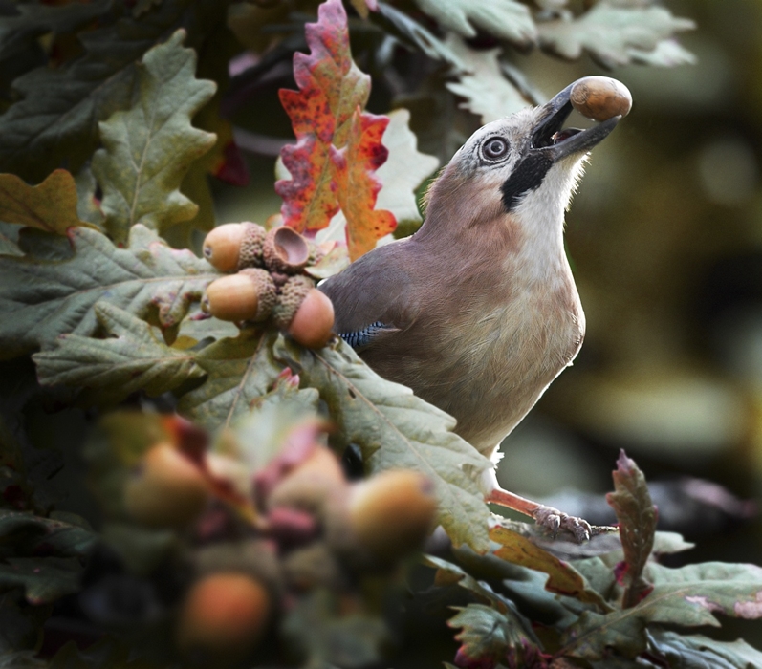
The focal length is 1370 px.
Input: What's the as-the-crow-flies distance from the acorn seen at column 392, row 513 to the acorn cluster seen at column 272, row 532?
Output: Roughly 2.7 cm
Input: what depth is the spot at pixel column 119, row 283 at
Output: Roughly 56.5 cm
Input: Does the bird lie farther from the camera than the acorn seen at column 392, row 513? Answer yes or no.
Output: Yes
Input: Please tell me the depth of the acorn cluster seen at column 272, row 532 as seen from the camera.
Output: Roughly 30.2 cm
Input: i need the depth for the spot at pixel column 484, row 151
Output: Roughly 65.0 cm
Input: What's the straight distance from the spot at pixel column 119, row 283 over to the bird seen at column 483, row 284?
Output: Roughly 16.9 cm
